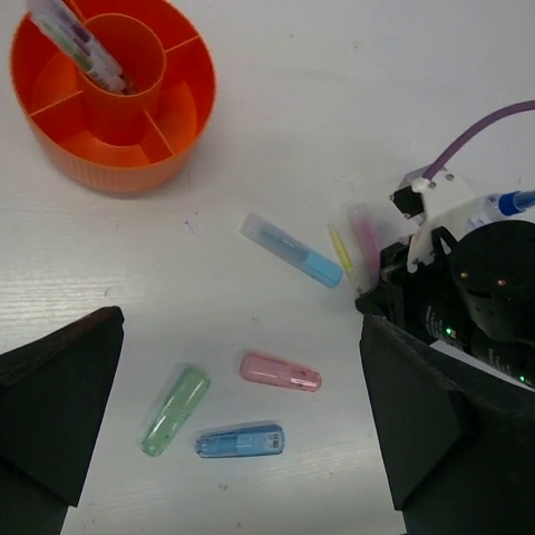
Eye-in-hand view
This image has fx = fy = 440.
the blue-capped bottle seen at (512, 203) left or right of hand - right
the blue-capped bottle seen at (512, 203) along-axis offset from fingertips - 24.1 cm
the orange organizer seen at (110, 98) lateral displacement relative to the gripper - left by 9.7 cm
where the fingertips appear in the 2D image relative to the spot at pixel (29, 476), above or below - above
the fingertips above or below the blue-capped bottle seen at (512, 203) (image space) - below
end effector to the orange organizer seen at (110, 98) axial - 20.2 cm
